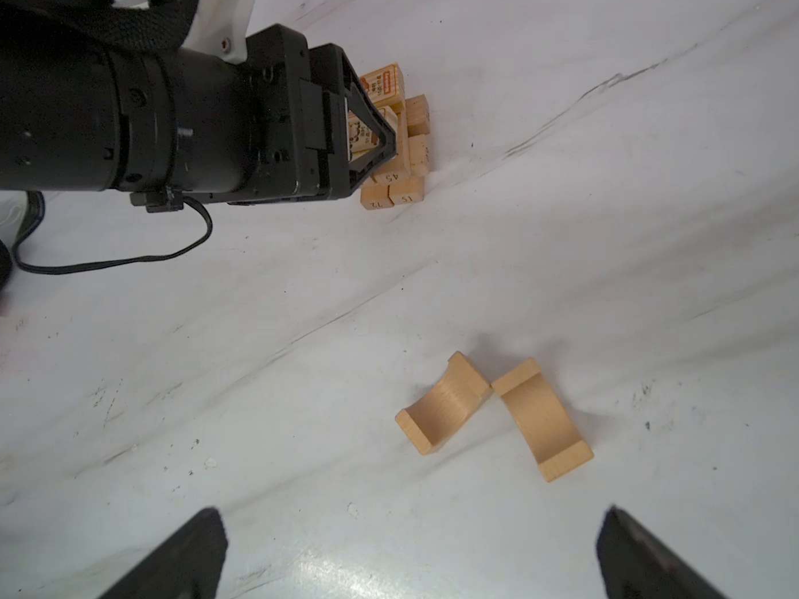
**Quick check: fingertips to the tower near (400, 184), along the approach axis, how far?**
25.3 centimeters

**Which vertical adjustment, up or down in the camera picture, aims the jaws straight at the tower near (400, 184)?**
Up

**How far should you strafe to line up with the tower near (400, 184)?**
Left by 0.3 centimeters

